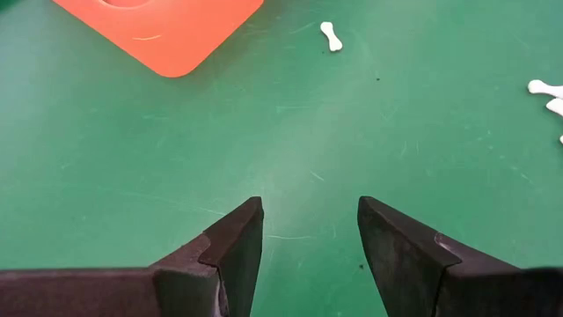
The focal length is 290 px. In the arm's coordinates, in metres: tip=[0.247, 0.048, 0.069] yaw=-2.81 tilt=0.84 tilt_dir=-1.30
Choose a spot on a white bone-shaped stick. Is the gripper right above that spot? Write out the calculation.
White bone-shaped stick: at (335, 44)
Where the gripper would land: (294, 246)
Gap right in the image: about 0.032 m
Gap up in the image: about 0.149 m
Image right, in the arm's axes = (cos(yaw), sin(yaw)) = (cos(-2.81), sin(-2.81)) = (-0.946, -0.326)
Image up, in the arm's axes = (-sin(yaw), cos(yaw)) = (0.326, -0.946)
Move = gap right * image right + gap up * image up = 0.032 * (-0.946, -0.326) + 0.149 * (0.326, -0.946) = (0.018, -0.151) m
New position = tip + move = (0.247, 0.048) + (0.018, -0.151) = (0.265, -0.103) m
Distance to move = sqrt(0.018^2 + (-0.151)^2) = 0.152 m
Lined up (within 0.02 m)? 0.152 >= 0.02, so no
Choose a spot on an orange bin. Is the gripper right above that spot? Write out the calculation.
Orange bin: at (196, 31)
Where the gripper would land: (294, 246)
Gap right in the image: about -0.069 m
Gap up in the image: about 0.136 m
Image right, in the arm's axes = (cos(yaw), sin(yaw)) = (cos(-2.81), sin(-2.81)) = (-0.946, -0.326)
Image up, in the arm's axes = (-sin(yaw), cos(yaw)) = (0.326, -0.946)
Move = gap right * image right + gap up * image up = -0.069 * (-0.946, -0.326) + 0.136 * (0.326, -0.946) = (0.110, -0.106) m
New position = tip + move = (0.247, 0.048) + (0.110, -0.106) = (0.357, -0.058) m
Distance to move = sqrt(0.110^2 + (-0.106)^2) = 0.153 m
Lined up (within 0.02 m)? 0.153 >= 0.02, so no
